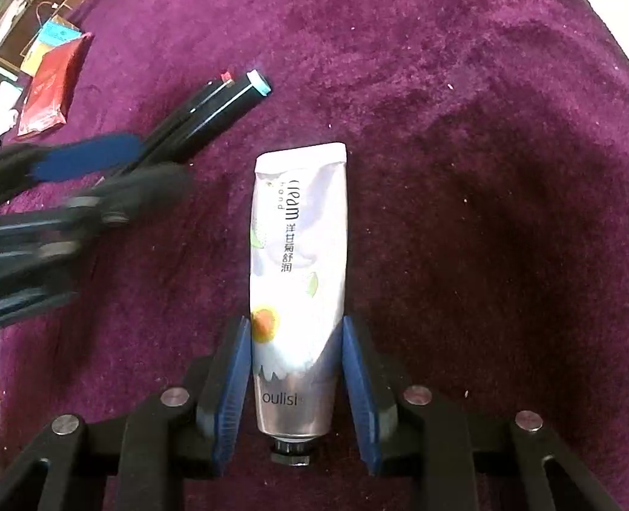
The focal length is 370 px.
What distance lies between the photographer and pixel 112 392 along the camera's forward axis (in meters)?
0.183

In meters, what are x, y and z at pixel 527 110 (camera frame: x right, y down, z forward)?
(0.078, -0.051, 0.112)

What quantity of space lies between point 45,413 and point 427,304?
287 mm

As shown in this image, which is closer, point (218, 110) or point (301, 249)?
point (301, 249)

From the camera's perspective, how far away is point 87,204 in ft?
0.372

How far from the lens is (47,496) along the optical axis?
4.3cm

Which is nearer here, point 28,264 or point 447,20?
point 28,264

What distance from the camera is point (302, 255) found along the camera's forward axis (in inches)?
4.64

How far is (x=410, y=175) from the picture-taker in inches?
5.22

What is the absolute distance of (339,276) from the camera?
0.389 feet

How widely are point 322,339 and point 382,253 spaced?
39 millimetres

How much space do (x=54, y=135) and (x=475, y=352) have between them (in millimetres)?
431

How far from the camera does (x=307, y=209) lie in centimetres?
12.2

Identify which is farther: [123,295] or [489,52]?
[123,295]

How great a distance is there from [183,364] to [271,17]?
20.5 cm

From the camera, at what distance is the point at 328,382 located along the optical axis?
0.112 metres

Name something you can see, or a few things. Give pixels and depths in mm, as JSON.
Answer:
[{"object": "white hand cream tube", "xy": [298, 280], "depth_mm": 116}]

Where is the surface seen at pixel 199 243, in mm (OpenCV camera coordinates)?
(-56, -6, 175)
